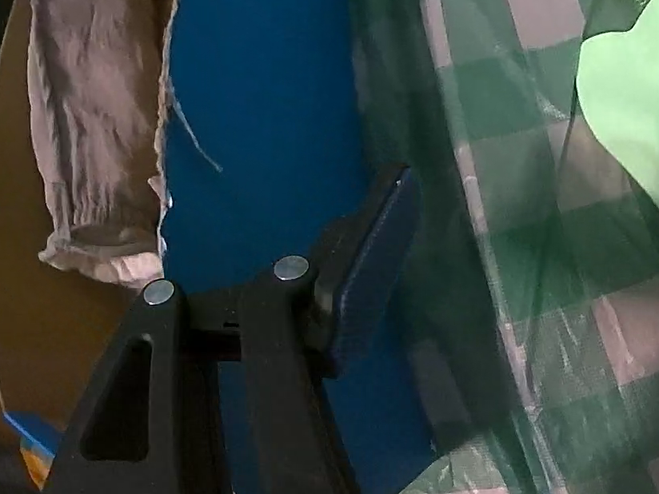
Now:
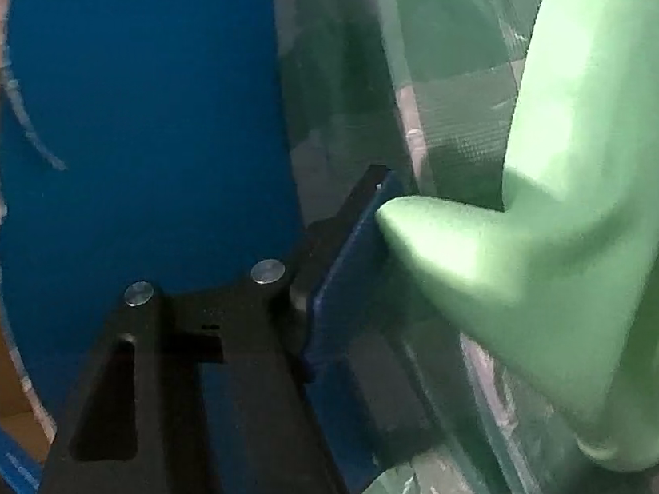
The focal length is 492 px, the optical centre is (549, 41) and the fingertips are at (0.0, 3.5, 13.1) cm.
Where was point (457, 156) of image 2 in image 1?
[504, 199]
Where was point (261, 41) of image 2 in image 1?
[343, 102]
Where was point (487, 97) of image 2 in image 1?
[527, 153]
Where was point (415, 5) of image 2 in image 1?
[469, 79]
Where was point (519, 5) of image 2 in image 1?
[552, 82]
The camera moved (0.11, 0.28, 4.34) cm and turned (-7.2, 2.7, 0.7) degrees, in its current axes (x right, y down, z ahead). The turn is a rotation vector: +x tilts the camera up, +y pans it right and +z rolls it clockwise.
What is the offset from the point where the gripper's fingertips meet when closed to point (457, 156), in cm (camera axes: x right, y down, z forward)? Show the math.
In image 1: (504, 199)
Lens distortion: small
With the camera's turn undone = (504, 199) rotated by (7.2, -2.7, -0.7) degrees = (484, 134)
Parallax in x = 484 − 457 = 27 px
Pixels from centre = 484 − 549 = -65 px
Depth = (focal length × move right − pixels from centre × move ahead) / parallax = (492 × 0.11 − (-65) × 4.34) / 27 = (54.12 − (-282.1)) / 27 = 336.22 / 27 = 12.5 cm
Right of the camera = (x − centre x) × depth / focal length = (457 − 549) × 12.5 / 492 = -2.3 cm
Down from the camera = (y − centre y) × depth / focal length = (156 − 41) × 12.5 / 492 = 2.9 cm
From the fingertips = (right, down, depth) − fingertips = (-2.3, 2.9, 12.5) − (0.0, 3.5, 13.1) = (-2.3, -0.6, -0.6) cm
Between the fingers? maybe
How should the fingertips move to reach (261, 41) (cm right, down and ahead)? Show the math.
In image 1: (343, 102)
Lens distortion: too large to triangulate
Depth ≈ 15.1 cm
Right of the camera ≈ -10.0 cm
Down from the camera ≈ 0.0 cm
From the fingertips = (right, down, depth) − fingertips = (-10.0, 0.0, 15.1) − (0.0, 3.5, 13.1) = (-10.0, -3.5, 2.0) cm
Between the fingers? no
